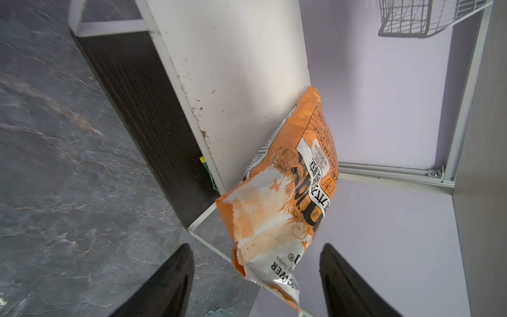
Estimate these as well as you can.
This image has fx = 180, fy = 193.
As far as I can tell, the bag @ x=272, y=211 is 13.8 cm from the camera.
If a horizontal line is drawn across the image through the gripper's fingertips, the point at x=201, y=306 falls below it.
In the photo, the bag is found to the right of the gripper.
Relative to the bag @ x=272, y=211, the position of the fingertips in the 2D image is lower.
